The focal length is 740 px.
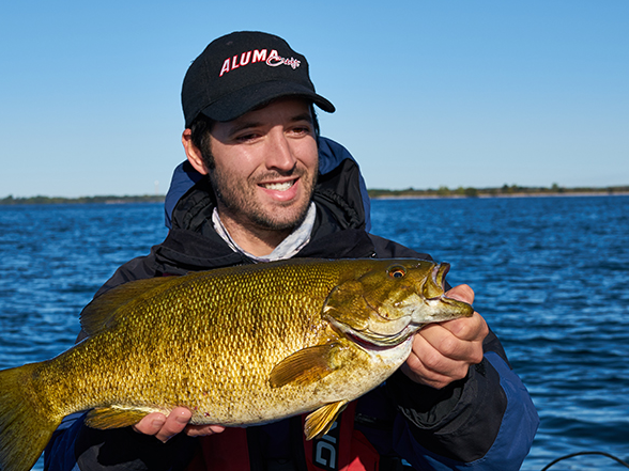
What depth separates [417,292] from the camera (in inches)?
108

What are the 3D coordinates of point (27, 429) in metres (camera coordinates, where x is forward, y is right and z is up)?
(2.93, -1.17, -0.79)

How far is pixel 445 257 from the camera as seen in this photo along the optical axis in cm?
3170

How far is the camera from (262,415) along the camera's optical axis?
106 inches

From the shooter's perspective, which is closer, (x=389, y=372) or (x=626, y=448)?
(x=389, y=372)

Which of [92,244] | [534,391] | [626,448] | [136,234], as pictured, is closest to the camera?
[626,448]

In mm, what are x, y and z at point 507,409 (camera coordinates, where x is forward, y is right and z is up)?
(2932, 752, -682)

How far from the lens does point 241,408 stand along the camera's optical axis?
2.69 m

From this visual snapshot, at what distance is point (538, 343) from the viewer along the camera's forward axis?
569 inches

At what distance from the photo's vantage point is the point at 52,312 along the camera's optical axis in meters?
18.9

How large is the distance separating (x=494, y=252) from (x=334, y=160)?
32388 mm

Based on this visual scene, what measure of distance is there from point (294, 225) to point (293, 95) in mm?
631

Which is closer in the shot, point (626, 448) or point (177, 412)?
point (177, 412)

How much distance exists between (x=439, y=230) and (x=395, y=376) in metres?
53.9

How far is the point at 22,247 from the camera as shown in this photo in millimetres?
44415

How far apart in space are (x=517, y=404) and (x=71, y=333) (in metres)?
14.4

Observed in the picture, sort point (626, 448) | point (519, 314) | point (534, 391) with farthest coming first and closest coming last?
point (519, 314) → point (534, 391) → point (626, 448)

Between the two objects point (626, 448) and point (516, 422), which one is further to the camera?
point (626, 448)

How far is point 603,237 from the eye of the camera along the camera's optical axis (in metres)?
45.5

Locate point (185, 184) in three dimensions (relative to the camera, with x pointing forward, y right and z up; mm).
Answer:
(3956, -696, 278)

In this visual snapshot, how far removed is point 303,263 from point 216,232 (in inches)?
36.3

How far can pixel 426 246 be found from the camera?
3771cm

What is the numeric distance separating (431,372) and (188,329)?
919 millimetres
